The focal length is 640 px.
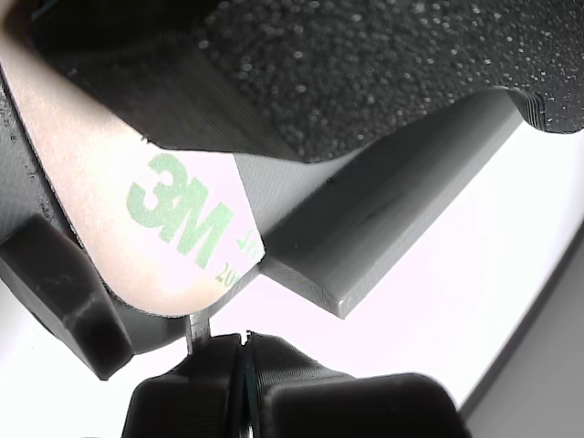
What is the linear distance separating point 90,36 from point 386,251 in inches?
3.22

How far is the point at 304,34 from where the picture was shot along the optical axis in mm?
54

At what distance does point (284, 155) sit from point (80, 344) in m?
0.033

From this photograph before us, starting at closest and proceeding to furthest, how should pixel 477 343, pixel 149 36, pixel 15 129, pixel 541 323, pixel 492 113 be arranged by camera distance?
pixel 149 36, pixel 15 129, pixel 492 113, pixel 477 343, pixel 541 323

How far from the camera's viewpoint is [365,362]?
333 mm

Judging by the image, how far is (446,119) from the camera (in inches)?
5.94

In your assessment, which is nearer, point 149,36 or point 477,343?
point 149,36

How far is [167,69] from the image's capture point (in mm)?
57

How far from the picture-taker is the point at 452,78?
6.7cm

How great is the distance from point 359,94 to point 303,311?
0.200 meters

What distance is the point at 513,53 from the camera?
0.218ft

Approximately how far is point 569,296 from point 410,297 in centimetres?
45.7

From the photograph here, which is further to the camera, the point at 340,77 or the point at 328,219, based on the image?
the point at 328,219

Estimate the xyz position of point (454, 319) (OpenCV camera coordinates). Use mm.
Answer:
(106, 60, 428)

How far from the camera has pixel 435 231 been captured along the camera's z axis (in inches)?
13.22

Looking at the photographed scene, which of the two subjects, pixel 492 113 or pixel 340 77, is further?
pixel 492 113

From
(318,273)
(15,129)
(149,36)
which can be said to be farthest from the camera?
(318,273)

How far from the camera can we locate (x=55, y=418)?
0.170 m

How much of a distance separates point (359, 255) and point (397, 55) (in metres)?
0.066

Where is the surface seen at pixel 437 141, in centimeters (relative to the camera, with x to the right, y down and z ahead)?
(3.2, -2.2, 14.5)

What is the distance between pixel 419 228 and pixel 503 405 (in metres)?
0.601

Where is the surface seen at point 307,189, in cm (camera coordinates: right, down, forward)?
(0.1, -0.9, 13.4)

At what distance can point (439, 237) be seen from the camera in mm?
344
